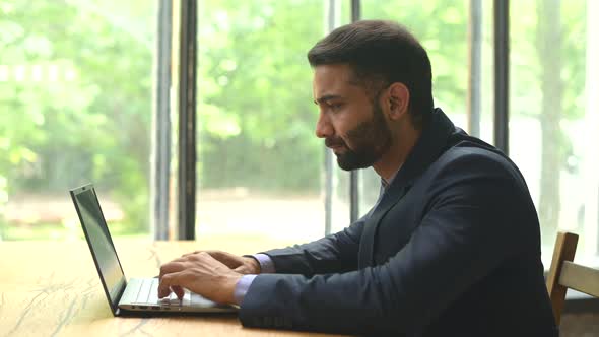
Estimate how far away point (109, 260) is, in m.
2.375
